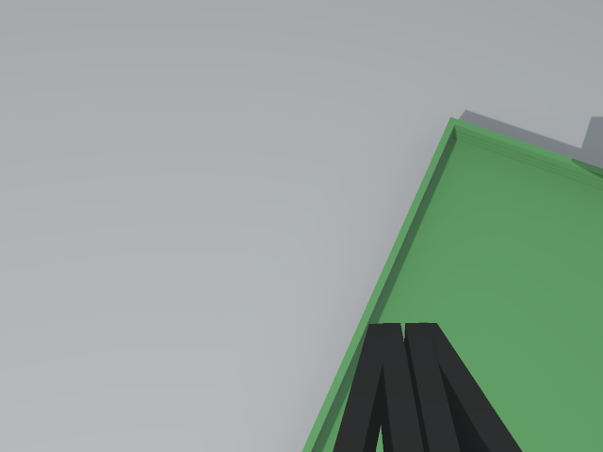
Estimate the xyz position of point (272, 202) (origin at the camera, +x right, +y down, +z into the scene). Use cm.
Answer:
(-1.2, -1.0, 25.3)

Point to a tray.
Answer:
(559,298)

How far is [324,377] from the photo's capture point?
8.78 inches

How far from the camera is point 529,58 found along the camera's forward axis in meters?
0.268

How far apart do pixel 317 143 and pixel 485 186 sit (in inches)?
2.96

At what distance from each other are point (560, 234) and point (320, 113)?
0.376ft

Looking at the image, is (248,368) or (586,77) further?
(586,77)

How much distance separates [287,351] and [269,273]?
33mm

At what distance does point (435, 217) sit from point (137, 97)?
150 millimetres

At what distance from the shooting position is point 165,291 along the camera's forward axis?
24.3 cm

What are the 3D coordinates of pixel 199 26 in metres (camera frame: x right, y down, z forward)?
(-0.050, -0.099, 0.295)

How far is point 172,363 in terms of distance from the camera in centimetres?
23.1

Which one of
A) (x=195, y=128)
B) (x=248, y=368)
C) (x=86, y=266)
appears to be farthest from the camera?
(x=195, y=128)

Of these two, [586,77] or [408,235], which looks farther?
[586,77]

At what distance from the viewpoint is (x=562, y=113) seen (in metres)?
0.256

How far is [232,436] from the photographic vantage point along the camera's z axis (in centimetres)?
21.8

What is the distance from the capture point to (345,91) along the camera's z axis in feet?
0.890

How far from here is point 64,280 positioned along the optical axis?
249 millimetres
